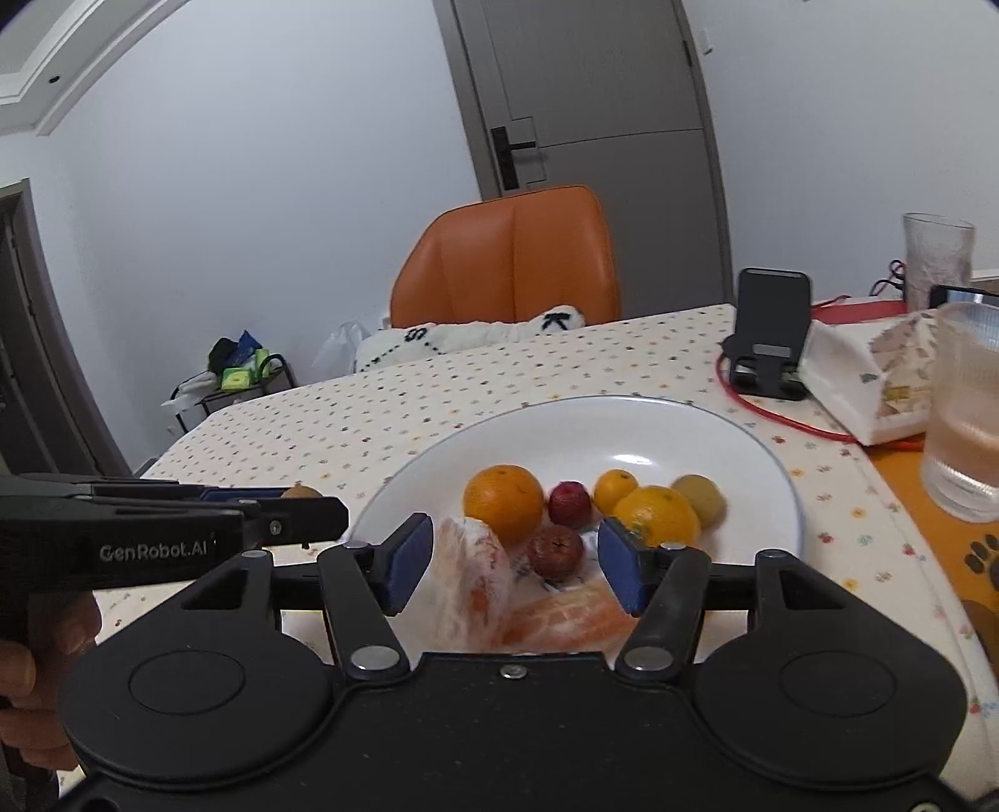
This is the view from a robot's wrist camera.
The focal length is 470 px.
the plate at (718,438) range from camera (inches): 8.9
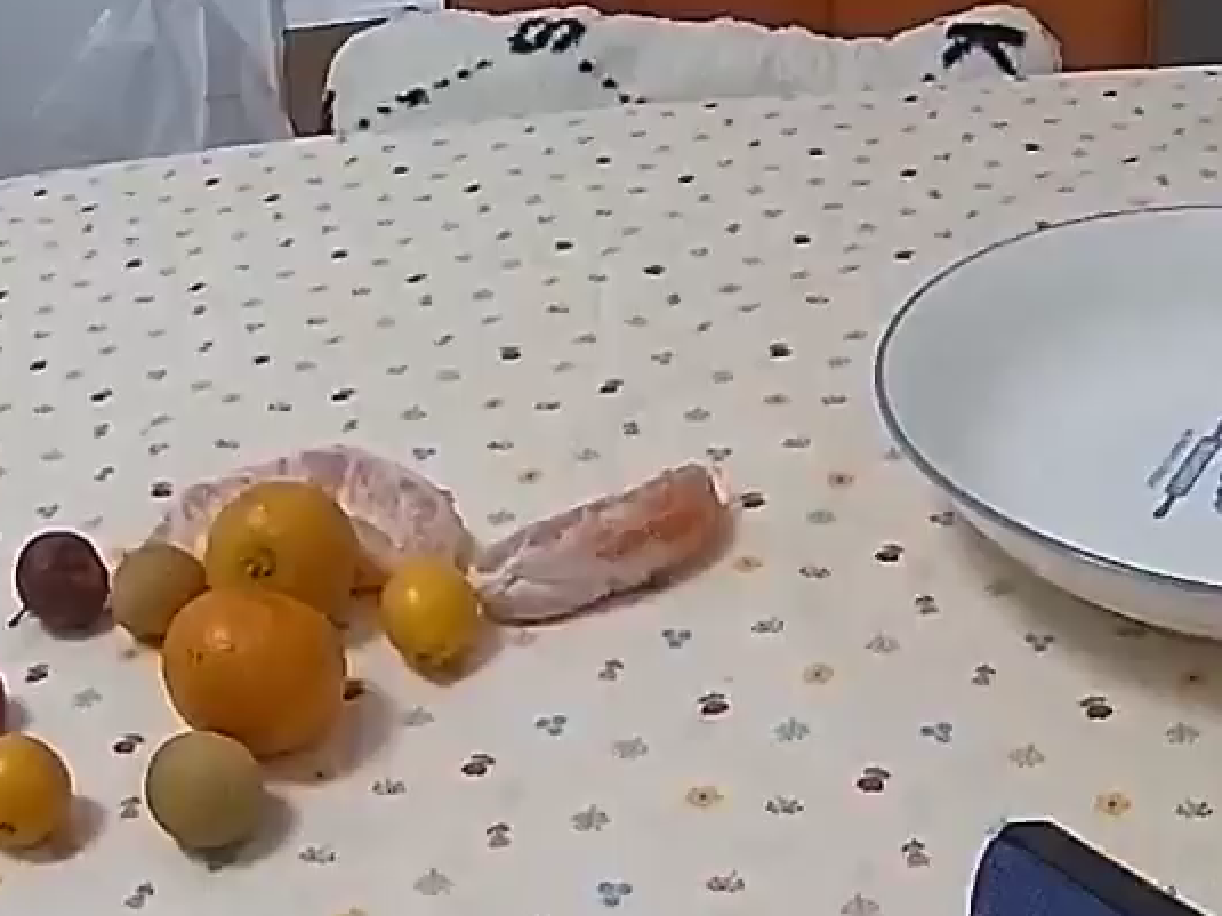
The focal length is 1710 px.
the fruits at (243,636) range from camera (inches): 15.2
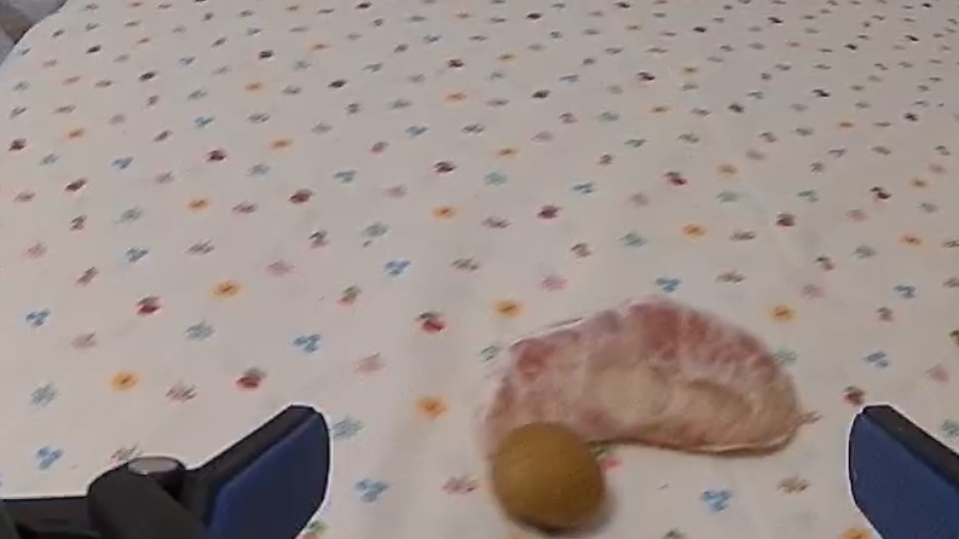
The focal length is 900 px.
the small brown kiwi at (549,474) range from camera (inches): 8.0
